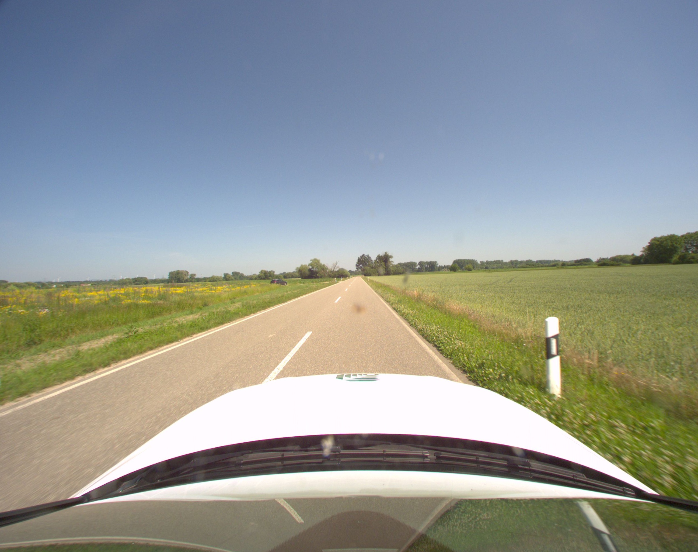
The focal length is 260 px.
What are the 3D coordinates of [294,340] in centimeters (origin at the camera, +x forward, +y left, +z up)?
(628, 143, -156)

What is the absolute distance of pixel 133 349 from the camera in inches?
212

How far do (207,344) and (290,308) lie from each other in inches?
254

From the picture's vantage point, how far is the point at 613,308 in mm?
10391

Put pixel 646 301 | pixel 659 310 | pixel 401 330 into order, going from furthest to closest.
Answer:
pixel 646 301, pixel 659 310, pixel 401 330

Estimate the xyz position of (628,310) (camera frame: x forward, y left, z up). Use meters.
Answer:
(9.93, -10.43, -1.36)

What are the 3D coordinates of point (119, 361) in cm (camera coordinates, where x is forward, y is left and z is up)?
(496, 445, -163)

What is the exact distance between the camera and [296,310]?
11.8 meters

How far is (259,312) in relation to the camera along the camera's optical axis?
11674mm

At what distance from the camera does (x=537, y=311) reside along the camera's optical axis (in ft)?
35.4

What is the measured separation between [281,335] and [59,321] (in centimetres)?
918

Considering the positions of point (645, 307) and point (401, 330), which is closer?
point (401, 330)

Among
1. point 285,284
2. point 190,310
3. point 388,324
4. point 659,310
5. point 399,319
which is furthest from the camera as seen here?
point 285,284

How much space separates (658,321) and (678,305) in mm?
5101

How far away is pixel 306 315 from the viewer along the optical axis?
407 inches

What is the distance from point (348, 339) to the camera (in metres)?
6.37

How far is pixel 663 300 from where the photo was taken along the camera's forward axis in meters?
11.8

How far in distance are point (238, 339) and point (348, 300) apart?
9774mm

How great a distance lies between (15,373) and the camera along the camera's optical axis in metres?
3.95

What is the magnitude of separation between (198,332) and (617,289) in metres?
23.4

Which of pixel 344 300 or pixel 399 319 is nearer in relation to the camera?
pixel 399 319

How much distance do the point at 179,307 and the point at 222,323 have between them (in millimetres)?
10505

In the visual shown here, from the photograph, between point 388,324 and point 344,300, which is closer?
point 388,324
